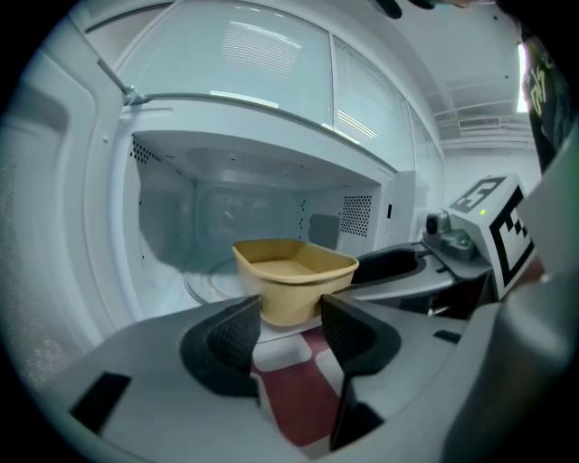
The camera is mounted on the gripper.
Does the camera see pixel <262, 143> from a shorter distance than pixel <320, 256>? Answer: Yes.
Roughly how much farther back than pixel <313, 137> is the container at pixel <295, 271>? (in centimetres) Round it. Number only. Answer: 5
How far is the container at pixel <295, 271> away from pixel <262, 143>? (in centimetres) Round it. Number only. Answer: 14
